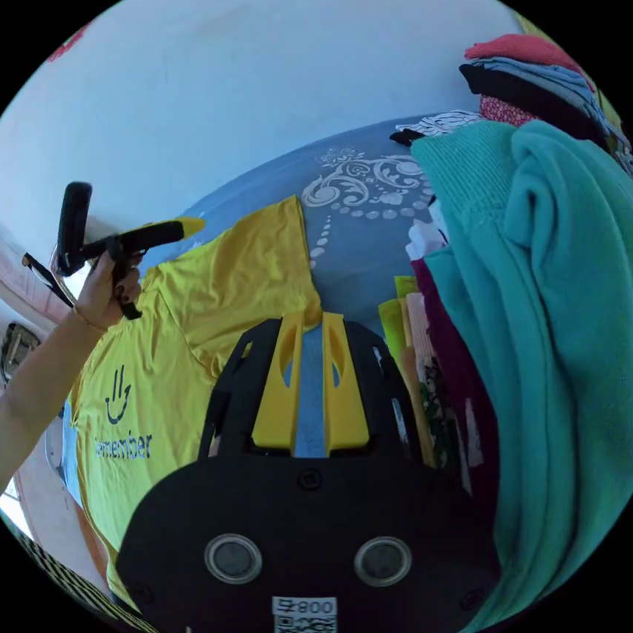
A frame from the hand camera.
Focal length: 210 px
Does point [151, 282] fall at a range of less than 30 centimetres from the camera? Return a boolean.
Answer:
false
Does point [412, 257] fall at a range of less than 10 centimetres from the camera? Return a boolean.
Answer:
false
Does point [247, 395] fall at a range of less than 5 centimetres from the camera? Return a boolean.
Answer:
false
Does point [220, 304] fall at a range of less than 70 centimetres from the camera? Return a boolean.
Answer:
true
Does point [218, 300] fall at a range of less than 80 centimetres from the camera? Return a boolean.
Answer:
true
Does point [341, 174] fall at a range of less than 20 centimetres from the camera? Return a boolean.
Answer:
false
